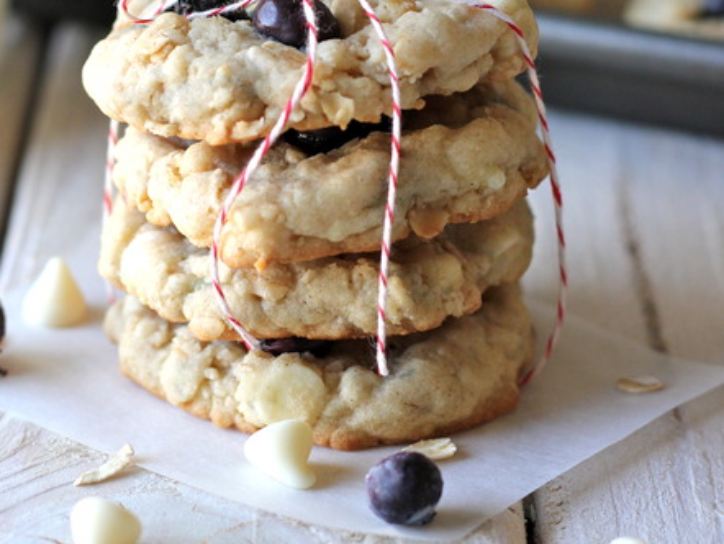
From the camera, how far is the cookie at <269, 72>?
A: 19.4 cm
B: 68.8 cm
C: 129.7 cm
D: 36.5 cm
D
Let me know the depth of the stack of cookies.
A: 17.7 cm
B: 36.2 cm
B
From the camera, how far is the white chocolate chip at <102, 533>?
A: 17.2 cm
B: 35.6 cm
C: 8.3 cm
B
